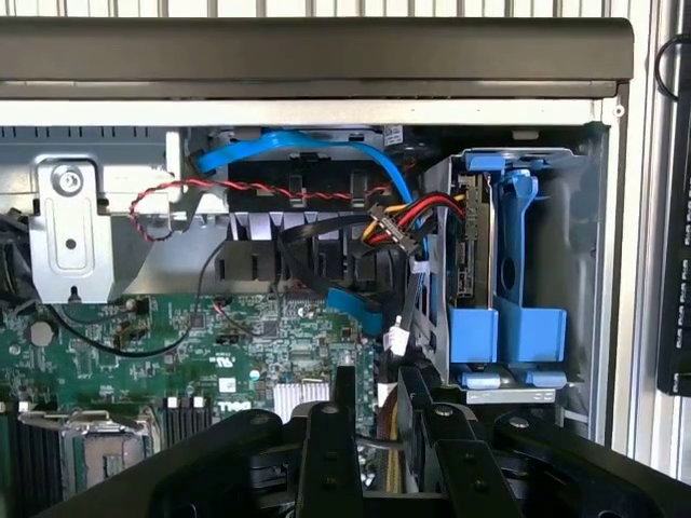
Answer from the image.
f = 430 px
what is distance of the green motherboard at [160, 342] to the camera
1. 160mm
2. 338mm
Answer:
2.
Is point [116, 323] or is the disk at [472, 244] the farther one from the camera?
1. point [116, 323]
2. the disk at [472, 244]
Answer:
1.
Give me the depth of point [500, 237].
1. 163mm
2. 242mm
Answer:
2.
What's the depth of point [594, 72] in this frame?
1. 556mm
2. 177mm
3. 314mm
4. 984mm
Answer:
2.
